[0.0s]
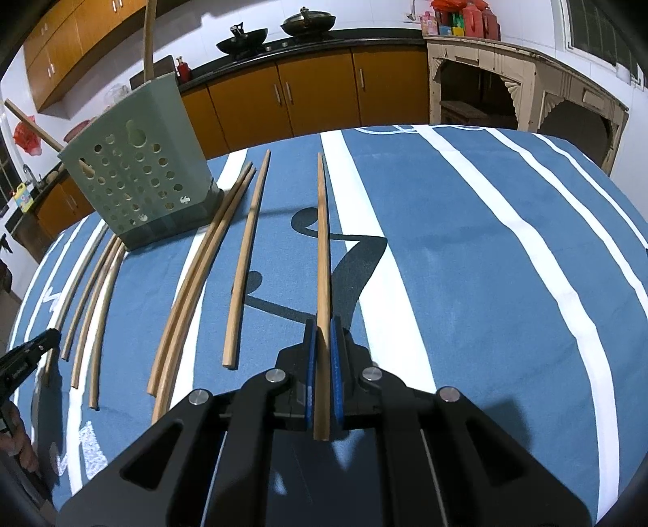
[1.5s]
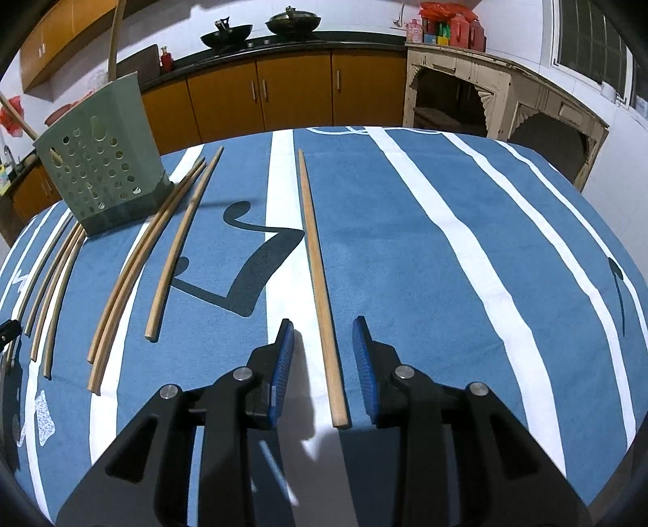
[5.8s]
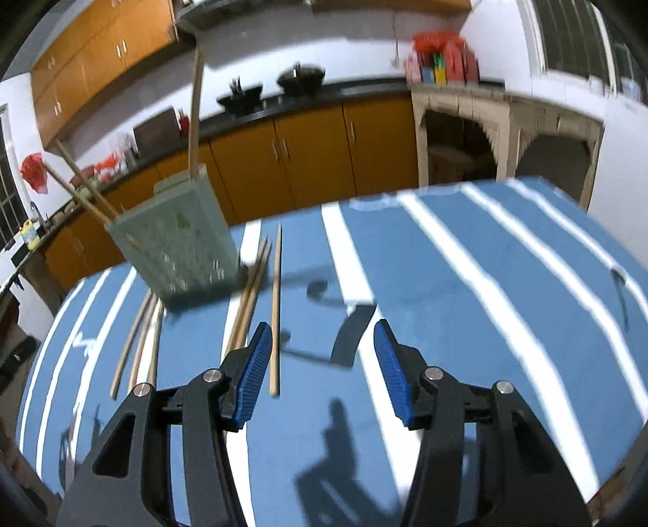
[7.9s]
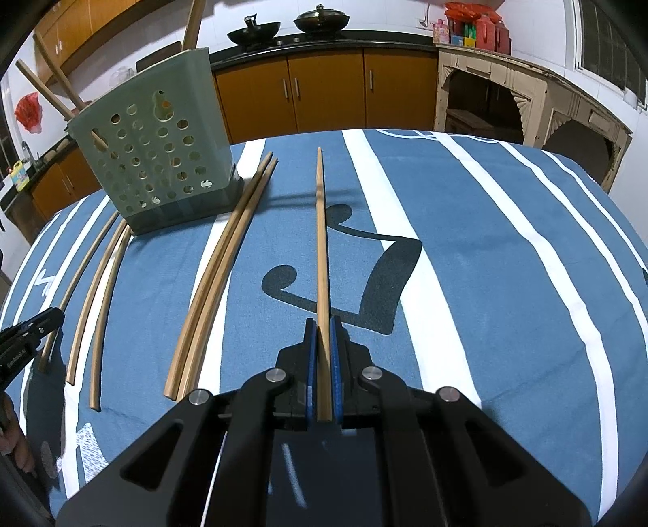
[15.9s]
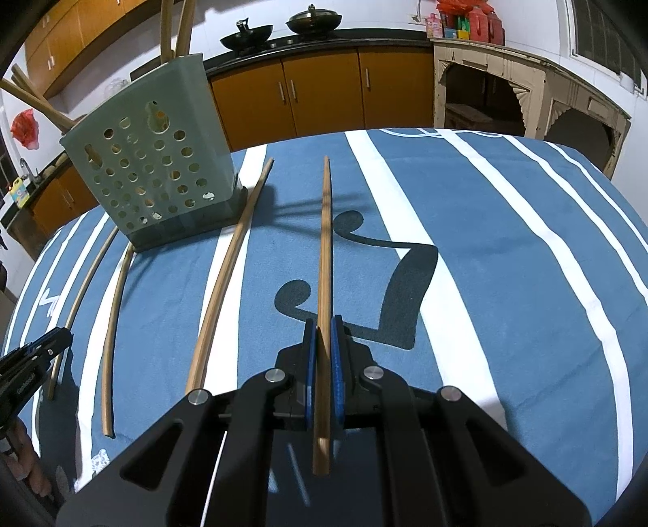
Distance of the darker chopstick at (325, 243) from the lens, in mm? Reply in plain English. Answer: Its depth is about 170 mm.
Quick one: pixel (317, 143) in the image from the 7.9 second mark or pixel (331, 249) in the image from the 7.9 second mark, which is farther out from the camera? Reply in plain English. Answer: My answer is pixel (317, 143) in the image from the 7.9 second mark.
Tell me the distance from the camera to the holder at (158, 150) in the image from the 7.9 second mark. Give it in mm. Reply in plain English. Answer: 150 mm from the camera.
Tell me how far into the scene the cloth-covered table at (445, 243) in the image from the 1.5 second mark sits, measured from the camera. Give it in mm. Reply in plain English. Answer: About 171 mm.
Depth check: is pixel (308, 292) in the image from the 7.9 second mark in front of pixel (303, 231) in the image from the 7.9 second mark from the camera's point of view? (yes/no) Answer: yes
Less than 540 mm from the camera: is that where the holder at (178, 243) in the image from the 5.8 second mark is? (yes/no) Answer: yes
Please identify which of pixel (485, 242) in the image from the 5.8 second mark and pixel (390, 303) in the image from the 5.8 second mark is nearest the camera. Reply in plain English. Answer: It's pixel (390, 303) in the image from the 5.8 second mark.
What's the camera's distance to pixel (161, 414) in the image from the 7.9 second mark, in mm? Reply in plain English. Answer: That's 99 mm.
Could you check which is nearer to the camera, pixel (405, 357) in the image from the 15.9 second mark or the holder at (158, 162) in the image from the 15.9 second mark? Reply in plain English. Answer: That would be pixel (405, 357) in the image from the 15.9 second mark.
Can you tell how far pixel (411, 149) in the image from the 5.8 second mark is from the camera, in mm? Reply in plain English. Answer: Somewhere near 1332 mm.
